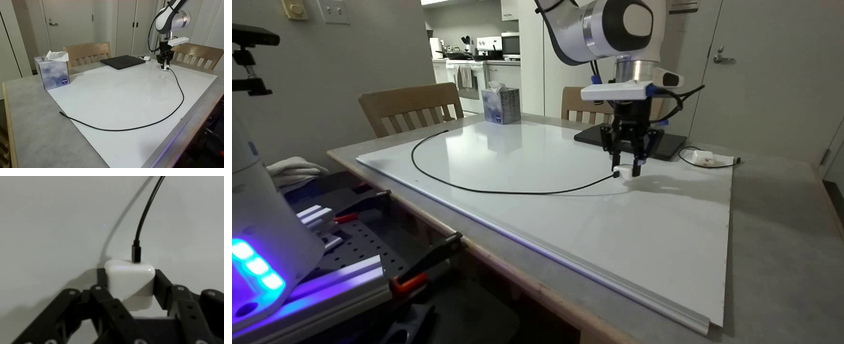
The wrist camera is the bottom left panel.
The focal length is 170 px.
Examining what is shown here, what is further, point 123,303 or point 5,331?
point 5,331

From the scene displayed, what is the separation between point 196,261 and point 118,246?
0.085 metres

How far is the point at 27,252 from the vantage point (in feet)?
0.663

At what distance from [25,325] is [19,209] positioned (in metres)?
0.151

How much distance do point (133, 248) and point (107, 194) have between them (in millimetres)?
69

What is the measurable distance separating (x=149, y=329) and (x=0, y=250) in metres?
0.201

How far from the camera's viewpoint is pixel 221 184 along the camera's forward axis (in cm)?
17.6

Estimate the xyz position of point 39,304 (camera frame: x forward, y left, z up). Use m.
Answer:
(0.215, 0.094, -0.058)

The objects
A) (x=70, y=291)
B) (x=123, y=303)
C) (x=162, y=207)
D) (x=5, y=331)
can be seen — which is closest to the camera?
(x=70, y=291)

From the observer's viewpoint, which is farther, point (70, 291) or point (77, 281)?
point (77, 281)

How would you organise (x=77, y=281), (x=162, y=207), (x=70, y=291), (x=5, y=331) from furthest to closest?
1. (x=5, y=331)
2. (x=77, y=281)
3. (x=162, y=207)
4. (x=70, y=291)

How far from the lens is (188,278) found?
195mm

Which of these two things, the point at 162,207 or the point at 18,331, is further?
the point at 18,331

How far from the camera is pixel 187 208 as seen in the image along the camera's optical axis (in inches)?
7.17

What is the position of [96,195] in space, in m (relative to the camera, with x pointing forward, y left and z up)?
(0.184, 0.017, 0.070)

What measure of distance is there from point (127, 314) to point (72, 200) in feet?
0.475

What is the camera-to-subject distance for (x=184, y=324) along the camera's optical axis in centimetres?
8.4

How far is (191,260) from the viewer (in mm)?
192

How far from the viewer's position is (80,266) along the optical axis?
201 millimetres

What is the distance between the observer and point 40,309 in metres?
0.216

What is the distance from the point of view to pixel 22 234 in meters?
0.198

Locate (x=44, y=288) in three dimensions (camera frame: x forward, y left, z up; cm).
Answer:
(21.0, 8.5, -3.6)

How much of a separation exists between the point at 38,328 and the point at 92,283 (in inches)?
4.84
